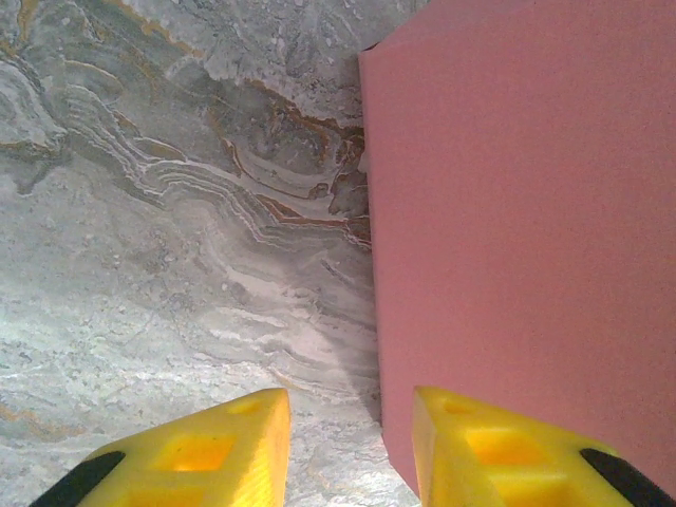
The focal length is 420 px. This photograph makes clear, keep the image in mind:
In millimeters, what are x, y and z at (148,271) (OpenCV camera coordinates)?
(-72, 7, 152)

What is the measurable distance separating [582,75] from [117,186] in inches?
5.43

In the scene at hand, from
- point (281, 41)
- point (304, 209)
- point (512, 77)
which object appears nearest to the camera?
point (512, 77)

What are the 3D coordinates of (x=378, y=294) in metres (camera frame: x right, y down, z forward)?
(0.016, 0.018, 0.192)

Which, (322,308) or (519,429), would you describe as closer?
(519,429)

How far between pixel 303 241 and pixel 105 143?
0.273ft

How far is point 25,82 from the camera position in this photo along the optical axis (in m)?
0.121

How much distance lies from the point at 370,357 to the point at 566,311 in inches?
5.30

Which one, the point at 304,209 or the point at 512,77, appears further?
the point at 304,209

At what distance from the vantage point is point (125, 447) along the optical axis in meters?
0.065

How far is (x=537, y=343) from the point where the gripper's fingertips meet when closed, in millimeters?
53

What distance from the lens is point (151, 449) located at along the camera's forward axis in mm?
64

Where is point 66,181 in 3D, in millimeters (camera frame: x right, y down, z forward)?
(-89, -24, 132)

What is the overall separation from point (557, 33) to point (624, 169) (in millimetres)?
31

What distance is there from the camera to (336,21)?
167mm

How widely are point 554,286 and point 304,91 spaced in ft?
0.394

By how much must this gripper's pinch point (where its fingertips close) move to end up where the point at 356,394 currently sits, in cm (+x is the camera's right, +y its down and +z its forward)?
(0.6, 4.0, 12.8)

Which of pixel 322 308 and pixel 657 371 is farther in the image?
pixel 322 308

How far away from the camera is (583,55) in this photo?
0.260 ft

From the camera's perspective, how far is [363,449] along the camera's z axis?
234 millimetres

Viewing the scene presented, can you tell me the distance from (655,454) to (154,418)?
16.4 cm

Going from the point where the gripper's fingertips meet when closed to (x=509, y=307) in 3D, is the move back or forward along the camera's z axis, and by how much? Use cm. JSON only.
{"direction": "forward", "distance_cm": 2.1}

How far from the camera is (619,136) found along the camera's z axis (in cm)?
7.7

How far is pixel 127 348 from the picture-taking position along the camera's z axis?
154 millimetres

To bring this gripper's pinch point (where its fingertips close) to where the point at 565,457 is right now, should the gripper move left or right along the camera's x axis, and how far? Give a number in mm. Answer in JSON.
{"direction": "right", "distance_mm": 31}

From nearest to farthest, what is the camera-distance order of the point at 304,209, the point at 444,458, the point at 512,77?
the point at 444,458 → the point at 512,77 → the point at 304,209

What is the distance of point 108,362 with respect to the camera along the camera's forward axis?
152 millimetres
